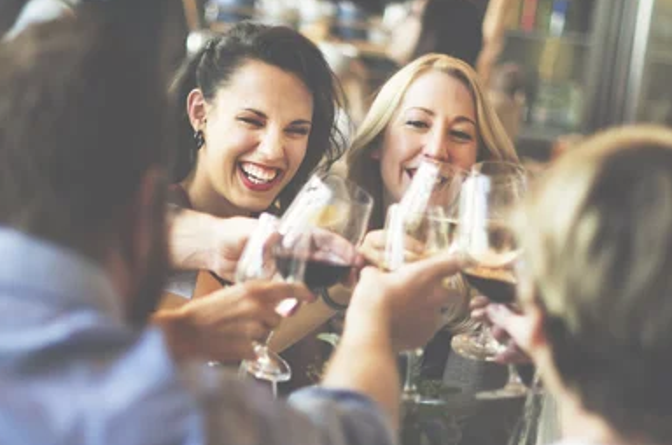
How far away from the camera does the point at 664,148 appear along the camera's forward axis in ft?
3.23

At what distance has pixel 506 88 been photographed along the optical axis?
4358 mm

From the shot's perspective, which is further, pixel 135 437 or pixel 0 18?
pixel 0 18

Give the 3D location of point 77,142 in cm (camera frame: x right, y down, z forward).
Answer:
(-18, -6, 86)

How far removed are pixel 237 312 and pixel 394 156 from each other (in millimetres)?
1083

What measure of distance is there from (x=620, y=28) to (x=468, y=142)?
10.4 feet

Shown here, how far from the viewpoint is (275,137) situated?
2146 millimetres

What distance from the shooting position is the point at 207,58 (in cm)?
226

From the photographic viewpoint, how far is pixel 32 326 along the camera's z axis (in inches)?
32.9

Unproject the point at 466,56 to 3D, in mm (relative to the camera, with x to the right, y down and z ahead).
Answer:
(320, -405, 2934)

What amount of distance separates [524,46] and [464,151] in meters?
3.39

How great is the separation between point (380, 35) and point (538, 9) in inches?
35.4

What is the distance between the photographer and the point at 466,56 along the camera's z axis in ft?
9.63

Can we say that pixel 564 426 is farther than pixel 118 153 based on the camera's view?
Yes

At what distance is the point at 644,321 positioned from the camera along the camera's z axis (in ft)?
3.09

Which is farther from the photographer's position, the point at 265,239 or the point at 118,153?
the point at 265,239

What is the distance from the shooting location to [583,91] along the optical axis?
17.8 feet

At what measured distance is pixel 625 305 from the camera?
3.09 ft

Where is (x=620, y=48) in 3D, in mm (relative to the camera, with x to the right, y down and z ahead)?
(1268, -777, 5318)

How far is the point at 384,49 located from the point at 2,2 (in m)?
2.21

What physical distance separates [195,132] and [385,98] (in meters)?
0.40

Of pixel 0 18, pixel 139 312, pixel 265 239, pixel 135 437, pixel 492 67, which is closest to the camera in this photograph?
pixel 135 437

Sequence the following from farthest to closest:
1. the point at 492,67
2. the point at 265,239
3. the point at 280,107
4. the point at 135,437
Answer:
1. the point at 492,67
2. the point at 280,107
3. the point at 265,239
4. the point at 135,437
